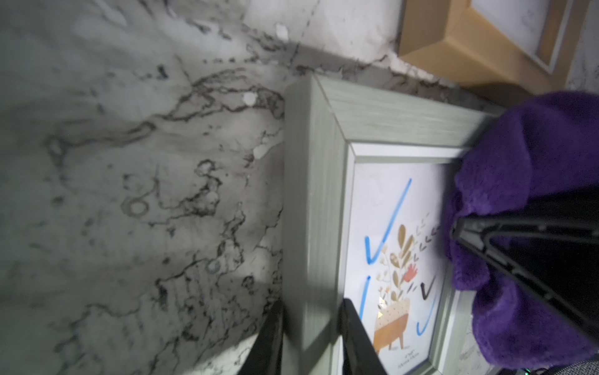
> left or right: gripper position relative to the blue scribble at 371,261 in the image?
left
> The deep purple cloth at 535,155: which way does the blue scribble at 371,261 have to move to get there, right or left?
right
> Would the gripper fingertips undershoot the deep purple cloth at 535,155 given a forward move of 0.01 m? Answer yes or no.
yes
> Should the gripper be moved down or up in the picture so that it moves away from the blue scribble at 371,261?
down
